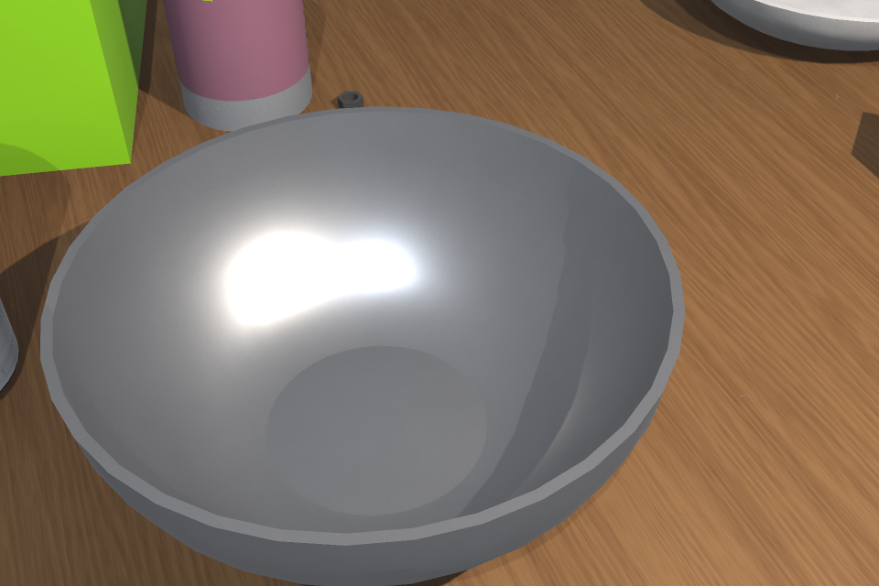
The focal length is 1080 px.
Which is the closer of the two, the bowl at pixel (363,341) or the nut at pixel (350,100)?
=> the bowl
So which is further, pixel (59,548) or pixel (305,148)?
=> pixel (305,148)
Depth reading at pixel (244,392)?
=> 335mm
